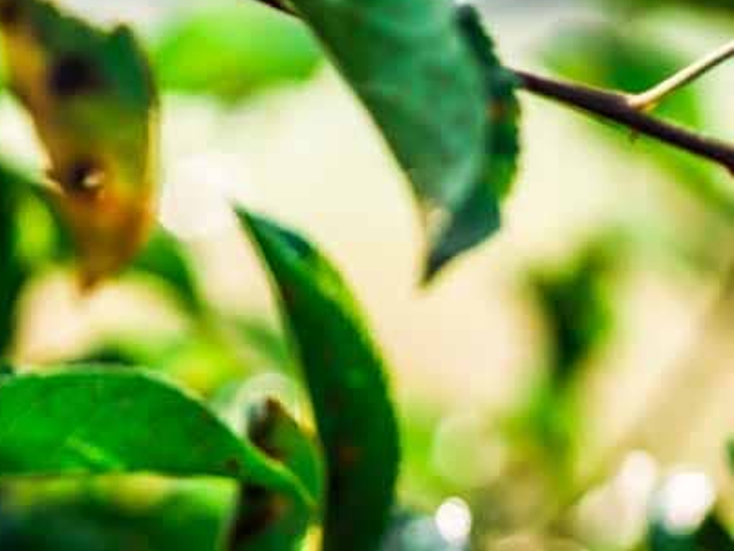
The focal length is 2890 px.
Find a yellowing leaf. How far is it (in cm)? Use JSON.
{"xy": [88, 127], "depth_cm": 54.9}
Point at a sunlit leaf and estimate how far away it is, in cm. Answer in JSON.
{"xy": [74, 436], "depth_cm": 53.1}
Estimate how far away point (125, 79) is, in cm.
54.3
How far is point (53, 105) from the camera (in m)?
0.55
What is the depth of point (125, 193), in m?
0.56
